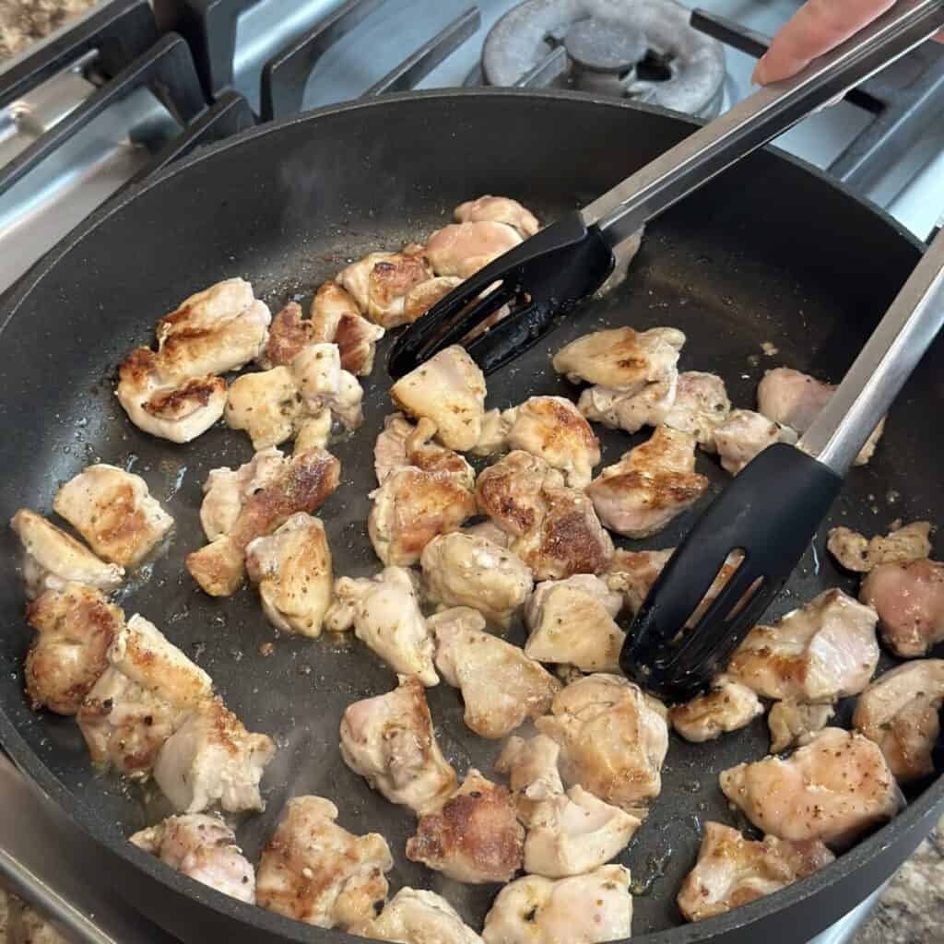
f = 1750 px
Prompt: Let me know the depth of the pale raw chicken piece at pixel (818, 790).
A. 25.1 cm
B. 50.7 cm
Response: B.

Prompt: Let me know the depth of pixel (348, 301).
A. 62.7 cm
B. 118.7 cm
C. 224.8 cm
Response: A.

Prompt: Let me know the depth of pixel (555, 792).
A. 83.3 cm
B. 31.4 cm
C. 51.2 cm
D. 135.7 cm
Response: C.

